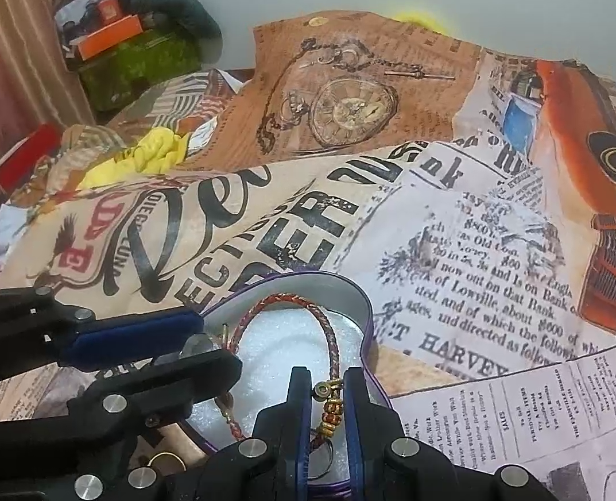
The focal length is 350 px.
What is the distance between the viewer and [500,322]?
16.8cm

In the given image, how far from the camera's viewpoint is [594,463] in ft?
0.328

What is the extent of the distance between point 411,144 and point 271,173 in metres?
0.131

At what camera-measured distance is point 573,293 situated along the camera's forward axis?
17.0 cm

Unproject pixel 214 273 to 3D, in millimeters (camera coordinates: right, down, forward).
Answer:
(-59, 14, 219)

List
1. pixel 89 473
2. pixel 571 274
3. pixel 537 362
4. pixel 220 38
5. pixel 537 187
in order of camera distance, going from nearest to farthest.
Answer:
1. pixel 89 473
2. pixel 537 362
3. pixel 571 274
4. pixel 537 187
5. pixel 220 38

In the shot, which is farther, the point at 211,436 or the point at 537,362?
the point at 537,362

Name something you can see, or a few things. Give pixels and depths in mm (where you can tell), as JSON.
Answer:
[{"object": "red braided bracelet", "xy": [315, 320]}, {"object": "printed bedspread", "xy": [447, 257], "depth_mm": 200}]

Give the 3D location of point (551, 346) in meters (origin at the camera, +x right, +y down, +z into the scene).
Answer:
(0.129, 0.047, 0.151)

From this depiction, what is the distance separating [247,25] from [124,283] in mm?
1516

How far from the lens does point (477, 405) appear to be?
13.8cm

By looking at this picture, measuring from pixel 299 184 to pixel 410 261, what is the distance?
0.415 ft

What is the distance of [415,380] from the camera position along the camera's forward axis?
0.502ft

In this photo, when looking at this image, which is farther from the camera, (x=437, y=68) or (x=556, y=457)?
(x=437, y=68)

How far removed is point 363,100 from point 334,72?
0.068 m

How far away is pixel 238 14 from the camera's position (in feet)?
4.304

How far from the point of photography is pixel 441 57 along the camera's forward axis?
1.698 ft

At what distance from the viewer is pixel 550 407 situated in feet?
0.421
